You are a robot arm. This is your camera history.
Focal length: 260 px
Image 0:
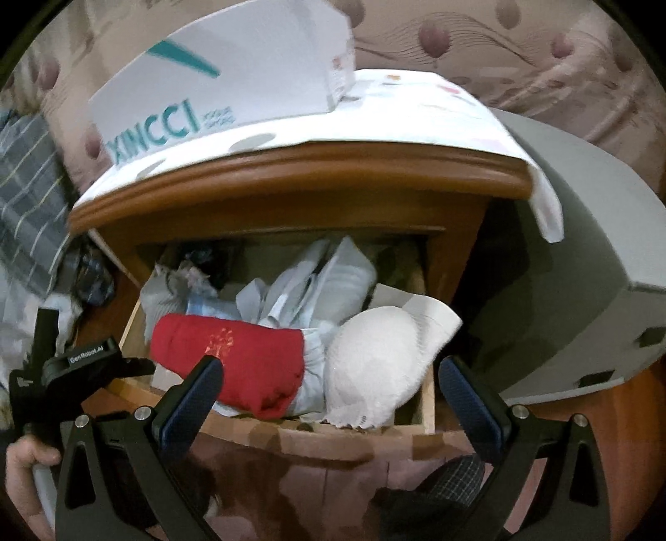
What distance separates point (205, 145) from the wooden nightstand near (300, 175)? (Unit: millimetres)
96mm.
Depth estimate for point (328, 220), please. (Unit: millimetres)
200mm.
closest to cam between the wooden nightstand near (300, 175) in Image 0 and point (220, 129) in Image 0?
The wooden nightstand near (300, 175) in Image 0.
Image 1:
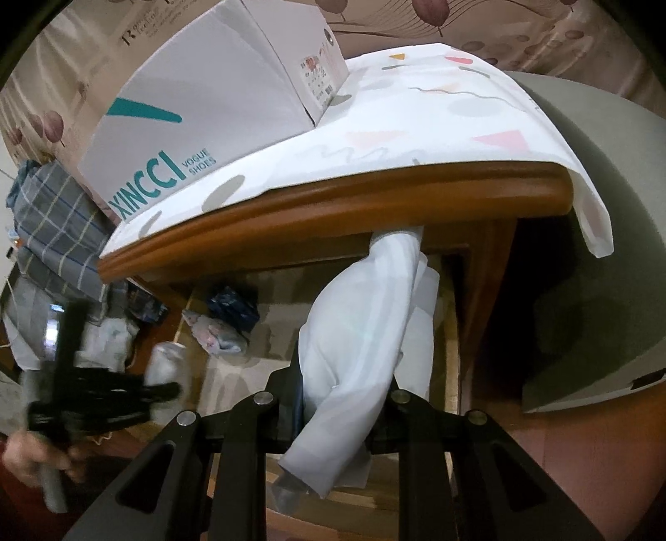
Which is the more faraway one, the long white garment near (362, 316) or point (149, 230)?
Point (149, 230).
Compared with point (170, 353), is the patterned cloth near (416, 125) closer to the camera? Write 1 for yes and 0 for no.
1
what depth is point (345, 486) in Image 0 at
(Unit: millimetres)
383mm.
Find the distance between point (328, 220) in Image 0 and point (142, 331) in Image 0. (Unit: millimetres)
297mm.
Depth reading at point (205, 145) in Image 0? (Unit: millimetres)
162mm.
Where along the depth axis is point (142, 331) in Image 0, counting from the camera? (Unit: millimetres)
280mm.
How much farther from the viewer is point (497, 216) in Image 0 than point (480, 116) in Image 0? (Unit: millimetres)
156mm.
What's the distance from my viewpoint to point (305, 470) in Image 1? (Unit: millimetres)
62mm.
